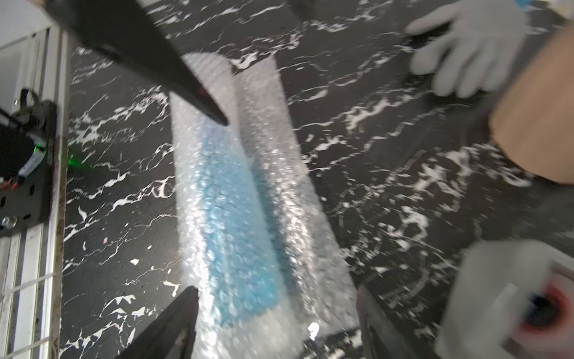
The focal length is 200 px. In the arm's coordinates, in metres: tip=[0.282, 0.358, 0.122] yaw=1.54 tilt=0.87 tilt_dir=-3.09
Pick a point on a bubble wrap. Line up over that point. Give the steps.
Bubble wrap: at (264, 266)
Spot straight below the gripper: (290, 284)
Error right in the picture ≈ -0.019 m
Error up in the picture ≈ 0.014 m
Picture right, in the arm's axes = (cos(yaw), sin(yaw)) = (cos(1.54), sin(1.54)) = (0.031, 1.000)
Picture up, in the arm's axes = (-sin(yaw), cos(yaw)) = (-1.000, 0.031)
Move = error right × picture right + error up × picture up = -0.019 × (0.031, 1.000) + 0.014 × (-1.000, 0.031) = (-0.015, -0.019) m
New position = tip + move = (0.282, 0.358) + (-0.015, -0.019) = (0.267, 0.339) m
Distance to move = √((-0.015)² + (-0.019)²) = 0.024 m
Lined up before moving (within 0.02 m)? 0.024 ≥ 0.02, so no
